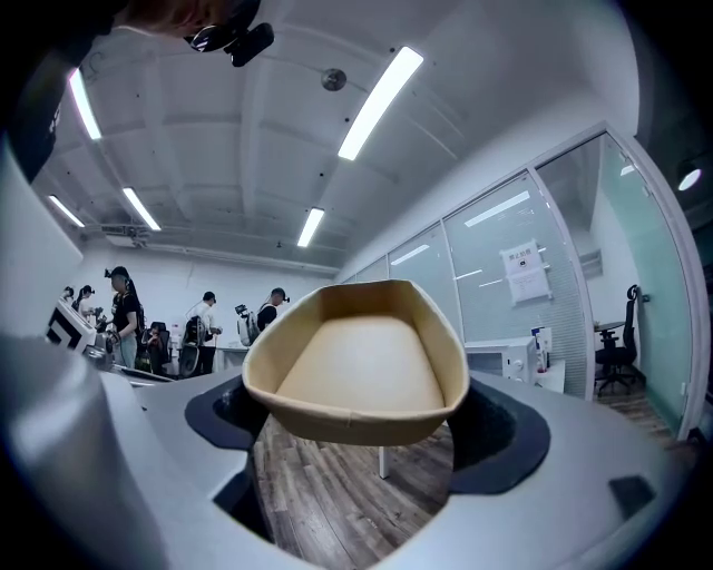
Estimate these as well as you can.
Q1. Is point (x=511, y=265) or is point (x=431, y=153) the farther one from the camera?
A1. Point (x=431, y=153)

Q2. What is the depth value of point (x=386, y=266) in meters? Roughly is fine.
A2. 2.7 meters

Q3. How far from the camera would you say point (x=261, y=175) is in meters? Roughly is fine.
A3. 2.4 meters

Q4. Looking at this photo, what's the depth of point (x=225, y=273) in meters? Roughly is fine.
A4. 3.4 meters

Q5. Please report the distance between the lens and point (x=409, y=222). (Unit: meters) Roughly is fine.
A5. 2.3 meters

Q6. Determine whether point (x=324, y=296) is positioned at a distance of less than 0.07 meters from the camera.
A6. No

